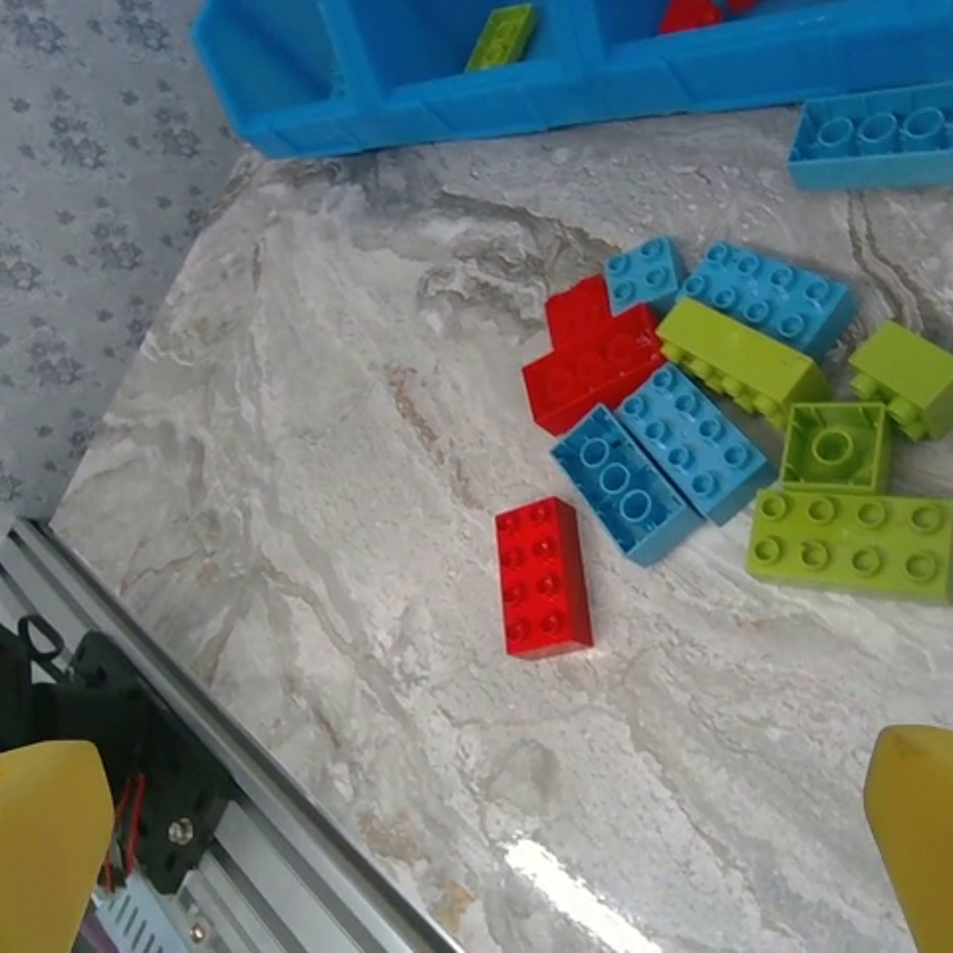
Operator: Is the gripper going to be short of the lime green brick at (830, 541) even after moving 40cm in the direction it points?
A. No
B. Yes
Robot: A.
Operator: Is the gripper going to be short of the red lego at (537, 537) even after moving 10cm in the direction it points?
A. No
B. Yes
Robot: B.
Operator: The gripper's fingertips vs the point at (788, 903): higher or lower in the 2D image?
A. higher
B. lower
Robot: A.
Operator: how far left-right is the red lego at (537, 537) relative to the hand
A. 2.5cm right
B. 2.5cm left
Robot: A.
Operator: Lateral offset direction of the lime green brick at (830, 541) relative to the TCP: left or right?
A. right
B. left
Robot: A.
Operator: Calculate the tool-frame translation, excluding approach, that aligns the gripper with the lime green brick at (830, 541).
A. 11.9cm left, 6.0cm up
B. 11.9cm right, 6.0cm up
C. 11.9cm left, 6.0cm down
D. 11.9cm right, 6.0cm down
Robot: D.
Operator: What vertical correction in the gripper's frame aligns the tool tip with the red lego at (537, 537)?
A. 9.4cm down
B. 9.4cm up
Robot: A.
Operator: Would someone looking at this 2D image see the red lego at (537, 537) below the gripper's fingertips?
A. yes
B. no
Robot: B.
